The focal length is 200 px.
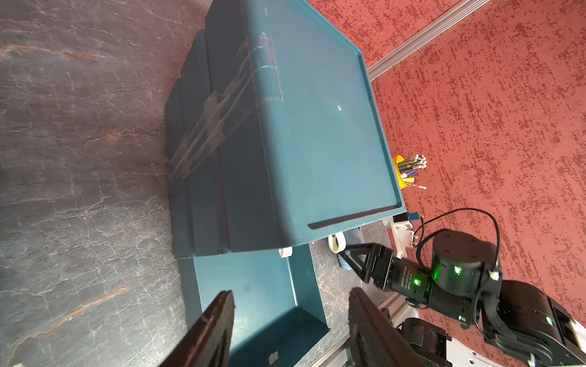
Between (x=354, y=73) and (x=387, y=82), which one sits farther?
(x=387, y=82)

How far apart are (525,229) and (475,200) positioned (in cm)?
11.5

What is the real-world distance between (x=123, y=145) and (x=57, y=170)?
0.065 metres

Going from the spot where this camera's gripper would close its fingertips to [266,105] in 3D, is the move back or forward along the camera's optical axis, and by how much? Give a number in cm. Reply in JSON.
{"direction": "forward", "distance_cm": 3.5}

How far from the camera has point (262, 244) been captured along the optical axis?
0.125 metres

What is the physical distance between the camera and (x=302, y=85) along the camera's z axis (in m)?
0.163

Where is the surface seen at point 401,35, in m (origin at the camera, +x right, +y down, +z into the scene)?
(0.378, -0.465, 0.698)

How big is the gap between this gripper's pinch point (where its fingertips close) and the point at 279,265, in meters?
0.289

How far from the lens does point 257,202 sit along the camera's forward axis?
0.426 feet

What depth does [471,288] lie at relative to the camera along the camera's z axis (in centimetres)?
26.3

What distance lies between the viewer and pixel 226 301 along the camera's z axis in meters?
0.087

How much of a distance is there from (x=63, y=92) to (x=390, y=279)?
506 mm

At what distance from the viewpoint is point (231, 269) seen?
31.0cm

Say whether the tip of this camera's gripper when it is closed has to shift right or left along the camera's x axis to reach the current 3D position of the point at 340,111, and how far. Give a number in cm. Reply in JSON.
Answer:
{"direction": "right", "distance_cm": 4.7}

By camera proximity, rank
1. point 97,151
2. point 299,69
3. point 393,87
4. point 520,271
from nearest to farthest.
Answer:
point 299,69 → point 97,151 → point 520,271 → point 393,87

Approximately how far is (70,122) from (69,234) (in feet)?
0.385

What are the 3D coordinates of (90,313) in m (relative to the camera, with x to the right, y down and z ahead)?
(-0.201, 0.123, 0.205)

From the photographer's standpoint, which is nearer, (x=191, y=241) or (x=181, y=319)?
(x=191, y=241)

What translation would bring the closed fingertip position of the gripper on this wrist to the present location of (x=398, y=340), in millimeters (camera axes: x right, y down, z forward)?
(34, -4, -31)

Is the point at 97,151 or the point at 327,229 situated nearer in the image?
the point at 327,229

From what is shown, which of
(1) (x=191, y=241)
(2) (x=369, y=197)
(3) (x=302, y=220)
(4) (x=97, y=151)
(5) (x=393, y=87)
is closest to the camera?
(3) (x=302, y=220)

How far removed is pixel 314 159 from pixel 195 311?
0.213 metres

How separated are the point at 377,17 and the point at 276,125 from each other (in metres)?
0.702

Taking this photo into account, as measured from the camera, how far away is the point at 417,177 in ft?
2.336

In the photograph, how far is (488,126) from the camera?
1.920 ft

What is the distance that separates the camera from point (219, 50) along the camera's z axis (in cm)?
17.7

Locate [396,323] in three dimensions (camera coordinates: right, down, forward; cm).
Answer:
(30.3, 37.7, 58.8)
